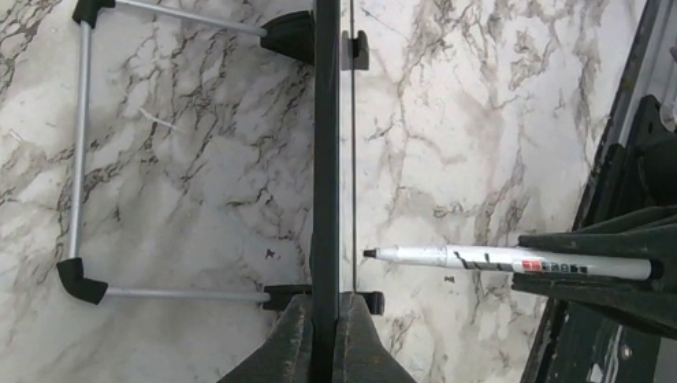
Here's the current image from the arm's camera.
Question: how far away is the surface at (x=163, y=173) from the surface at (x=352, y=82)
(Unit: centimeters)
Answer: 14.7

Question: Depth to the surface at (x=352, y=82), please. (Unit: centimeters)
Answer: 40.0

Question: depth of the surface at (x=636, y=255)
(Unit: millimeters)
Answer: 227

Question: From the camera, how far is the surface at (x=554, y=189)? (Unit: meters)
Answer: 0.497

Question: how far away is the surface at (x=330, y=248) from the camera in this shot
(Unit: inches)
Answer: 5.2

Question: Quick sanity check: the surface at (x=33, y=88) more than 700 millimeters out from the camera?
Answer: no

